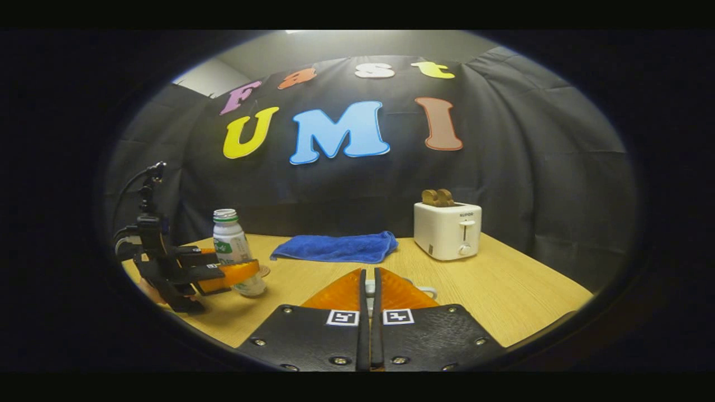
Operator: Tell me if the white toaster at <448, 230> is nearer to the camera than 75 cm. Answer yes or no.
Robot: Yes.
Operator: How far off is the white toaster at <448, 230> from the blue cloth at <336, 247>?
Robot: 28.9 cm.
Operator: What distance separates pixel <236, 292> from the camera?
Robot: 22.7 cm.
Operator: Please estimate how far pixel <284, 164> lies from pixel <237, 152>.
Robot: 29.1 cm.
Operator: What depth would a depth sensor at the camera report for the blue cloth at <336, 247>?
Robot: 44.7 cm.
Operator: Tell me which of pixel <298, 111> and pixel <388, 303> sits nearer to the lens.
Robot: Pixel <388, 303>.
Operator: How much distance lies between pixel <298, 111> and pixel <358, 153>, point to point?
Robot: 32.4 cm.
